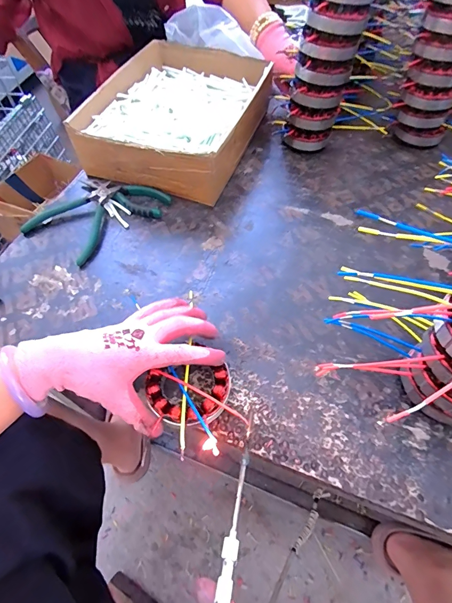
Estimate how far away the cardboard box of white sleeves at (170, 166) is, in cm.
60.9
